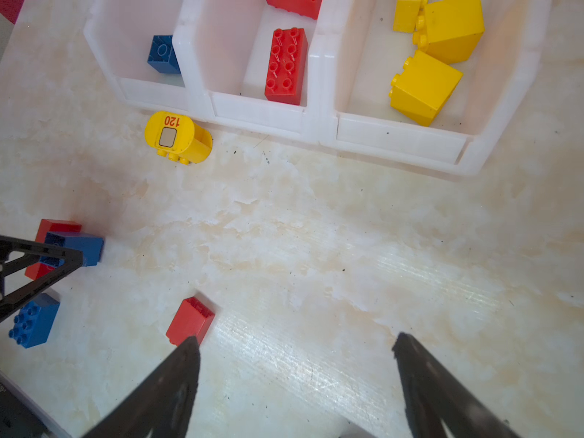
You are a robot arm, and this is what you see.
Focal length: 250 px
Sideways direction for the blue lego located at (x=161, y=58) to reach alignment with the gripper, in image terms: right.
Best lateral move for the gripper to clear the binned yellow brick located at (x=426, y=83): left.
If the small red lego located at (x=193, y=318) were picked up and set down at the blue brick located at (x=86, y=242), it would have traveled across the image to the left.
In distance from the camera, the blue brick located at (x=86, y=242) compared with the binned yellow brick located at (x=426, y=83) is farther.
Vertical direction of the blue lego located at (x=161, y=58) from the small red lego located at (x=193, y=318) in the frame: up
Against the binned yellow brick located at (x=426, y=83), in depth from the camera, the blue lego located at (x=161, y=58) is farther.
